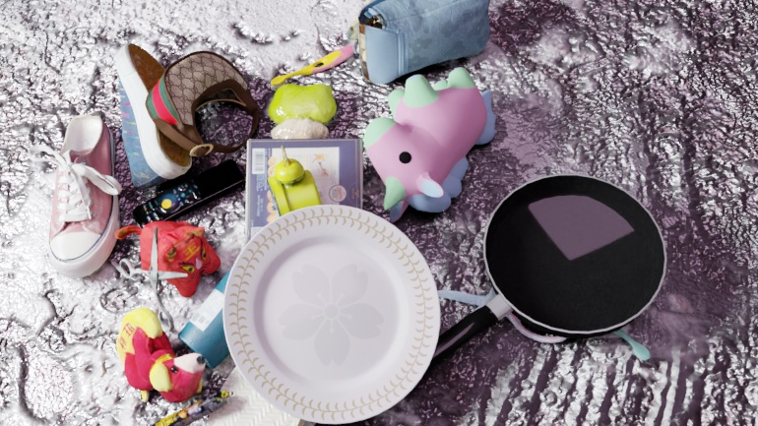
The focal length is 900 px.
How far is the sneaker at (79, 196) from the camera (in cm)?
116.8
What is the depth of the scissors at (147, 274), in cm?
109.1
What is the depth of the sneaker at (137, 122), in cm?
123.2
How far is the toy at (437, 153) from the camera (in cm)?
114.3
